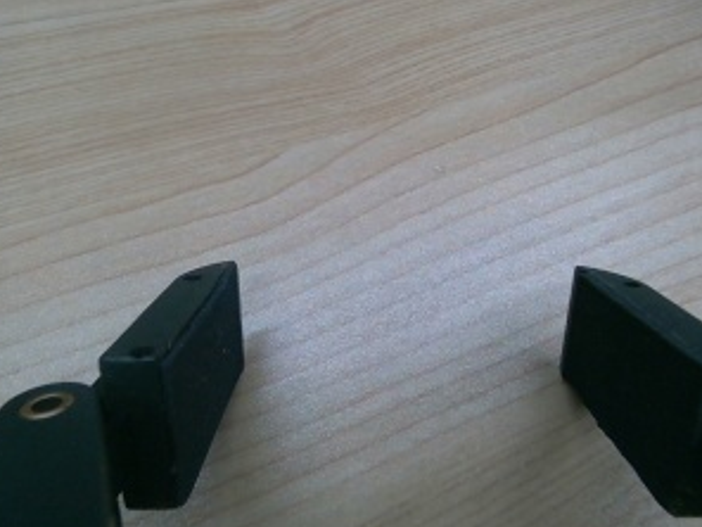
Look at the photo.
- From the camera, how far is the spot at (352, 309)? Tell me briefly.
- Looks like 11.6cm.
- When you look at this photo, can you tell me which of the two, the spot at (271, 392) or the spot at (420, 179), is positioned farther away from the camera that took it? Answer in a sentence.
- The spot at (420, 179) sits farther back.
- Taking depth into account, what's the distance between the spot at (271, 392) and the spot at (420, 179)? Tell me briefly.
- Estimated: 6.5cm.
- Camera distance of the spot at (591, 51)? Tell me briefly.
- Maybe 15.8cm.
- Camera distance of the spot at (124, 293)? Tell me briefly.
- About 11.8cm from the camera.
